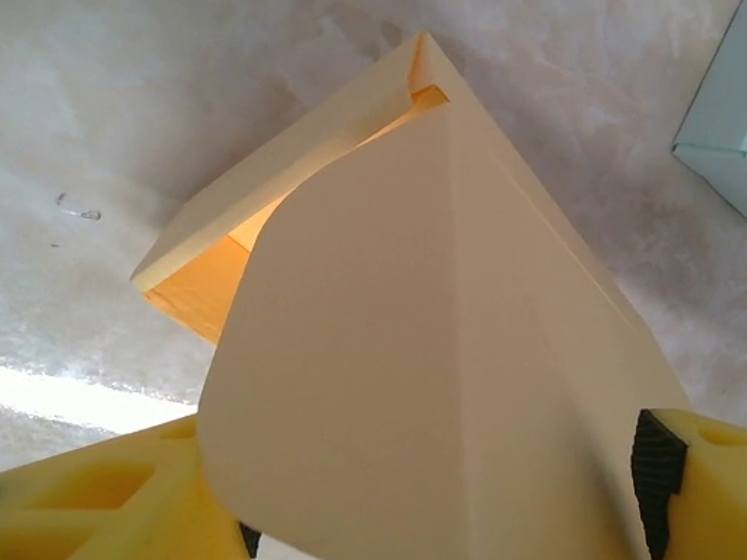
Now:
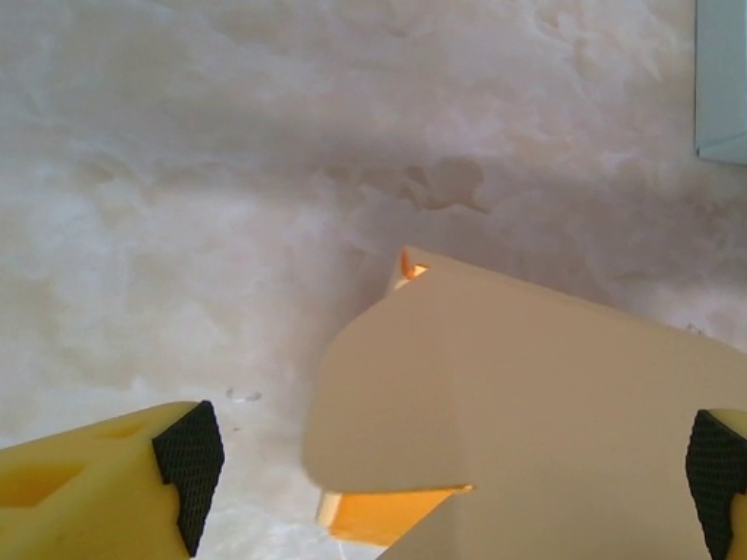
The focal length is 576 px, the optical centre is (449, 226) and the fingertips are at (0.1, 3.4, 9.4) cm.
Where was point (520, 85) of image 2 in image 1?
out of view
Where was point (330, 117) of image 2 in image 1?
out of view
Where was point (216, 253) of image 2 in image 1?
[104, 16]
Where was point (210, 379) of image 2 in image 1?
[39, 172]
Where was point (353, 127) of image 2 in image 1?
out of view
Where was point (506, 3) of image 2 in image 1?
out of view
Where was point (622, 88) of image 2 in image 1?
[639, 47]
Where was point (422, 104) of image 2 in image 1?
out of view
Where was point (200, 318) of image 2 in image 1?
[52, 91]
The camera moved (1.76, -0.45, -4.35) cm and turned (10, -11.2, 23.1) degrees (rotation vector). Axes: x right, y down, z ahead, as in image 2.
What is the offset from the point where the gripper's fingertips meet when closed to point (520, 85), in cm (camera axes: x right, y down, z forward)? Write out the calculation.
Same point in image 1: out of view, so can't triangulate
Depth by eye ~ 29.6 cm
Right of the camera = (x - centre x) * depth / focal length = (520 - 449) * 29.6 / 576 = 3.6 cm
Down from the camera = (y - centre y) * depth / focal length = (85 - 226) * 29.6 / 576 = -7.2 cm
From the fingertips = (right, down, depth) - fingertips = (3.6, -7.2, 29.6) - (0.1, 3.4, 9.4) = (3.5, -10.6, 20.2) cm
Between the fingers? no
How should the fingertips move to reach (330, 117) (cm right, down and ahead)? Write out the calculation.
Same point in image 1: out of view, so can't triangulate
Depth by eye ~ 26.1 cm
Right of the camera = (x - centre x) * depth / focal length = (330 - 449) * 26.1 / 576 = -5.4 cm
Down from the camera = (y - centre y) * depth / focal length = (117 - 226) * 26.1 / 576 = -4.9 cm
From the fingertips = (right, down, depth) - fingertips = (-5.4, -4.9, 26.1) - (0.1, 3.4, 9.4) = (-5.5, -8.3, 16.7) cm
Between the fingers? no
